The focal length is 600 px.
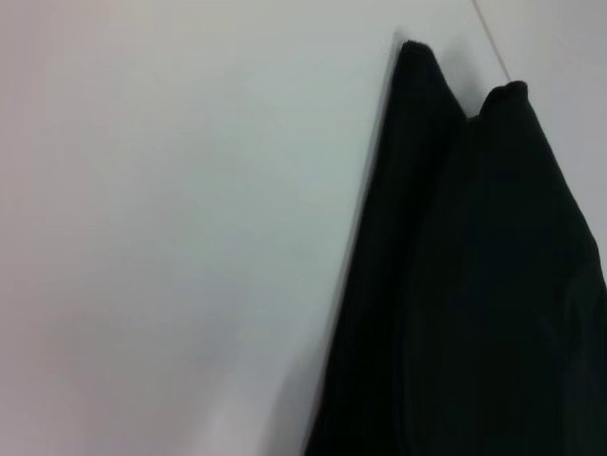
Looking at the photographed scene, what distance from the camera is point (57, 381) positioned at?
12.9cm

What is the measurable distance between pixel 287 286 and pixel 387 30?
0.124 m

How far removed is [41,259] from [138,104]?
1.83 inches

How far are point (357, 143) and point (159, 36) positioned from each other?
91 mm

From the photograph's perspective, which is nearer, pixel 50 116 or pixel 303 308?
pixel 50 116

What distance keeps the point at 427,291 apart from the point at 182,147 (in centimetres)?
11.9

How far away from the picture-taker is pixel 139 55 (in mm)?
154

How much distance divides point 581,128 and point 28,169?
1.372 feet

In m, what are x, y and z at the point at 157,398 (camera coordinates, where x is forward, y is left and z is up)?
(0.148, 0.036, -0.042)

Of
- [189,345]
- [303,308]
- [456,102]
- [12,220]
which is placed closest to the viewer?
[12,220]

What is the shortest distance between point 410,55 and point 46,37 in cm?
15.9

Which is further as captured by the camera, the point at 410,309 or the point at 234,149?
the point at 410,309

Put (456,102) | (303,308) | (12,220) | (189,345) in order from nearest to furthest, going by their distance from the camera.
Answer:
(12,220), (189,345), (303,308), (456,102)

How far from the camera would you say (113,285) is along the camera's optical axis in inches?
5.57

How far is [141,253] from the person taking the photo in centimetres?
14.8

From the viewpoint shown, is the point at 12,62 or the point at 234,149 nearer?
the point at 12,62

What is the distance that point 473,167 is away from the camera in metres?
0.274

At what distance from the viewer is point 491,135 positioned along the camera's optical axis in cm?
28.7

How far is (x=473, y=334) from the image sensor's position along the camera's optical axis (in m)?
0.257

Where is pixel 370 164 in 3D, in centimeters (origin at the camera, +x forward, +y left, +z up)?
(23.3, -2.6, 2.5)

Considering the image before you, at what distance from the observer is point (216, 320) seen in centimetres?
16.5

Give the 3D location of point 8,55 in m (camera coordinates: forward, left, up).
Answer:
(0.128, 0.062, 0.037)

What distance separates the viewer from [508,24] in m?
0.351
